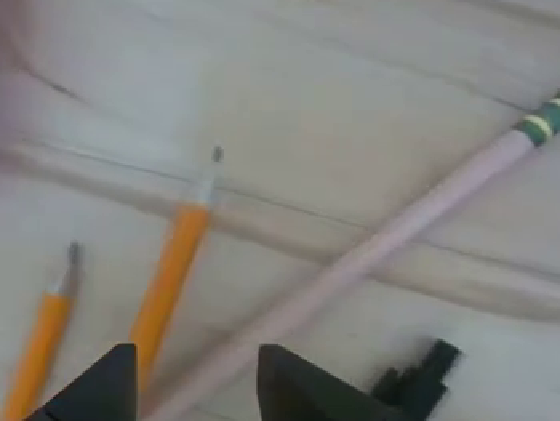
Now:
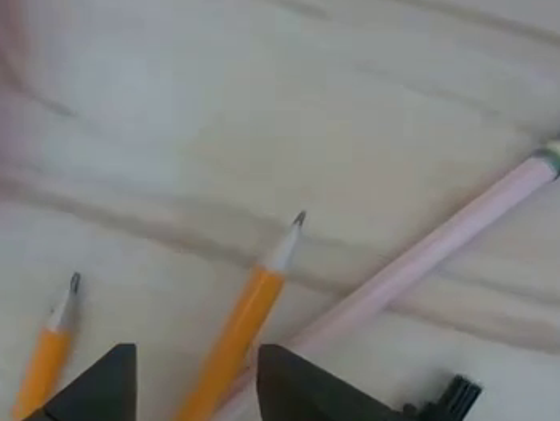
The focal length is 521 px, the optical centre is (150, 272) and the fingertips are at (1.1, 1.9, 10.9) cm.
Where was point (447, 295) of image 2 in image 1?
[428, 263]
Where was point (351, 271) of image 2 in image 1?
[333, 240]
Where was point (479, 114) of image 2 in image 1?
[458, 89]
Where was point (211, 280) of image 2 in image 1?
[201, 249]
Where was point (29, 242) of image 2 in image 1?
[30, 215]
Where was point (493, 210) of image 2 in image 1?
[472, 182]
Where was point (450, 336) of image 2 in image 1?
[431, 304]
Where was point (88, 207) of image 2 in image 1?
[90, 181]
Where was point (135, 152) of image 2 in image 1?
[133, 129]
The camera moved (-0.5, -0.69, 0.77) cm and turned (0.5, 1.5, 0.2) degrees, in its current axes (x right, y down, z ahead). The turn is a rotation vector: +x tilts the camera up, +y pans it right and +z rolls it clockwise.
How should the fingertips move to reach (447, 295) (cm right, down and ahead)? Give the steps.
In image 1: (428, 263)
Lens distortion: small
Without the rotation = (428, 263) rotated by (-0.5, -1.5, -0.2) degrees = (411, 267)
Shift in x = 411 - 447 = -36 px
Pixels from centre = 411 - 150 = 261 px
Depth = (focal length · move right - pixels from centre · move ahead) / shift = (521 · (-0.5) - 261 · 0.77) / (-36) = (-260.5 - 200.97) / (-36) = -461.47 / (-36) = 12.8 cm
Right of the camera = (x - centre x) · depth / focal length = (447 - 150) · 12.8 / 521 = 7.3 cm
Down from the camera = (y - centre y) · depth / focal length = (295 - 272) · 12.8 / 521 = 0.6 cm
Offset = (right, down, depth) - fingertips = (7.3, 0.6, 12.8) - (1.1, 1.9, 10.9) = (6.2, -1.3, 1.9) cm
Is that point where the fingertips would close? no
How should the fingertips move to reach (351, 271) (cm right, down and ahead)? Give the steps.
In image 1: (333, 240)
Lens distortion: small
Without the rotation = (333, 240) rotated by (-0.5, -1.5, -0.2) degrees = (318, 244)
Shift in x = 318 - 351 = -33 px
Pixels from centre = 318 - 150 = 168 px
Depth = (focal length · move right - pixels from centre · move ahead) / shift = (521 · (-0.5) - 168 · 0.77) / (-33) = (-260.5 - 129.36) / (-33) = -389.86 / (-33) = 11.8 cm
Right of the camera = (x - centre x) · depth / focal length = (351 - 150) · 11.8 / 521 = 4.6 cm
Down from the camera = (y - centre y) · depth / focal length = (271 - 272) · 11.8 / 521 = 0.0 cm
Offset = (right, down, depth) - fingertips = (4.6, 0.0, 11.8) - (1.1, 1.9, 10.9) = (3.5, -1.9, 0.9) cm
Is that point where the fingertips would close? maybe
